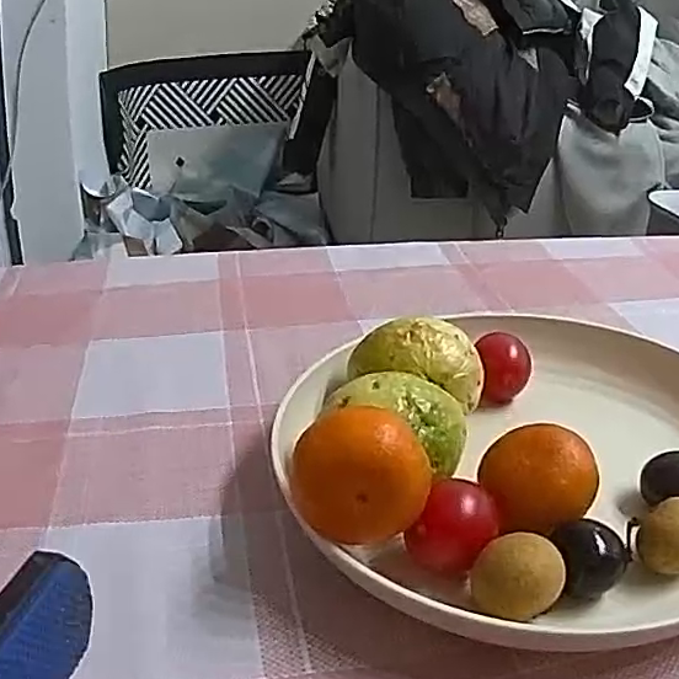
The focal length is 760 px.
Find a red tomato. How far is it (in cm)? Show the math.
Pixel: (455, 527)
Opposite edges: (431, 571), (479, 487)
Size in the image = √((479 − 431)² + (571 − 487)²) = 97 px
True size ≈ 3.0 cm
Distance = focal length × true size / size in the image = 760 × 3.0 / 97 = 23.5 cm
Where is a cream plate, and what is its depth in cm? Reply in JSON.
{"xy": [640, 399], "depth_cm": 33.5}
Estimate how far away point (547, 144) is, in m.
1.221
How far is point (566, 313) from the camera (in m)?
0.433
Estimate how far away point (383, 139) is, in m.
1.177
